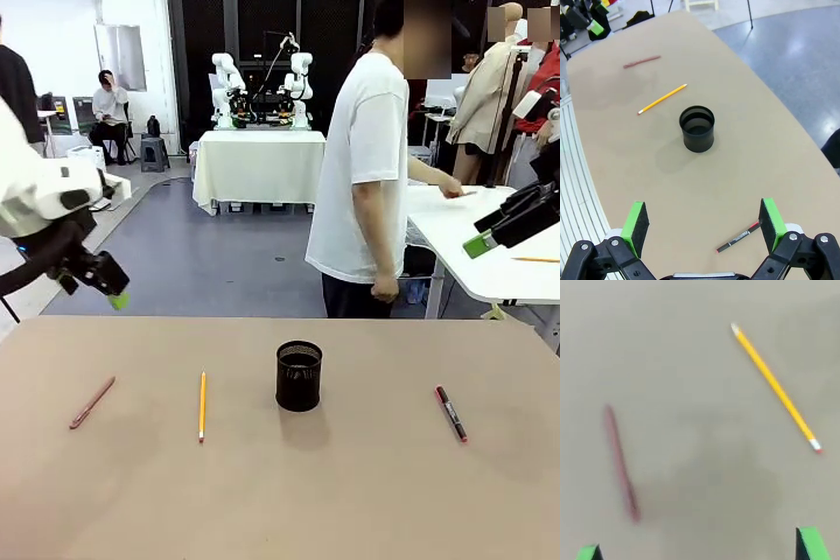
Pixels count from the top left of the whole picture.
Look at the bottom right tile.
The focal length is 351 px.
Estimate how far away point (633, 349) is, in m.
0.413
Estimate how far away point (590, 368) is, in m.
0.416
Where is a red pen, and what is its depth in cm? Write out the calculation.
Location: (620, 461)
Edges: (605, 405), (636, 521)
Span in pixels = √((636 - 605)² + (521 - 405)²) = 120 px
Physical span ≈ 14.5 cm
Distance from the camera = focal length · physical span / span in pixels = 351 · 14.5 / 120 = 42.4 cm
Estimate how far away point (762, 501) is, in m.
0.401
